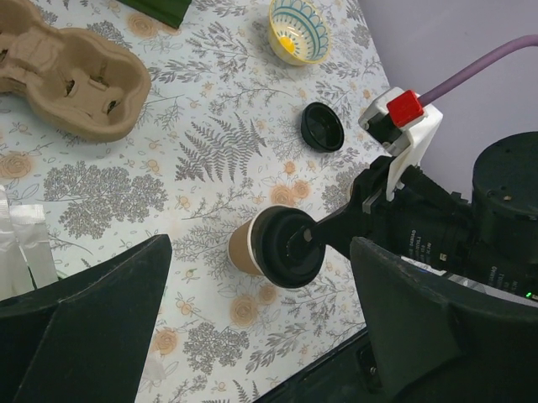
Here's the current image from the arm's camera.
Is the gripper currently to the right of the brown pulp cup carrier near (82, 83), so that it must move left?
yes

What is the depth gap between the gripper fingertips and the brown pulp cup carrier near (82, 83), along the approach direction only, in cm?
25.8 centimetres

